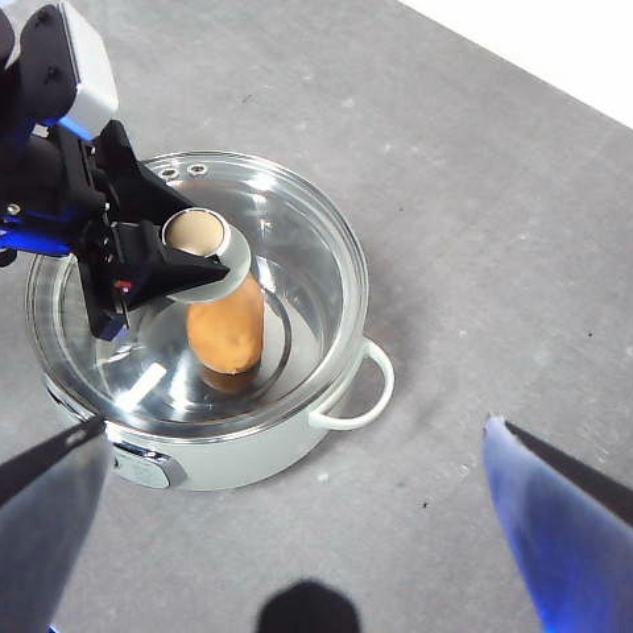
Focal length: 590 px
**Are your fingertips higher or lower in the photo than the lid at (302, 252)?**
In the photo, the fingertips appear lower than the lid at (302, 252).

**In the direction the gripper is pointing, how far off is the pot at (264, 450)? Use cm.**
23 centimeters along the approach axis.

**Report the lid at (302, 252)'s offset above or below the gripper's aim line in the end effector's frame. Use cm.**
The gripper's vertical error to the lid at (302, 252), expressed in its own frame, is 6 centimeters down.

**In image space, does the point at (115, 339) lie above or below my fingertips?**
In the photo, the point at (115, 339) is above the fingertips.

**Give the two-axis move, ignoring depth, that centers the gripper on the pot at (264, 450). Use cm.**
I'd say 2 centimeters to the left and 16 centimeters down.

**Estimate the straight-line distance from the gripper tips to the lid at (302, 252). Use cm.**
Roughly 36 centimeters.

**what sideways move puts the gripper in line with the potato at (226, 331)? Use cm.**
Something like 5 centimeters to the left.

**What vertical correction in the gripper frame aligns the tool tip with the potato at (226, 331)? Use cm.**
The up/down move of the end effector in its own frame that lines it up with the potato at (226, 331) is 10 centimeters down.

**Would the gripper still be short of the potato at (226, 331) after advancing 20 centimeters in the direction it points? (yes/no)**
Yes.

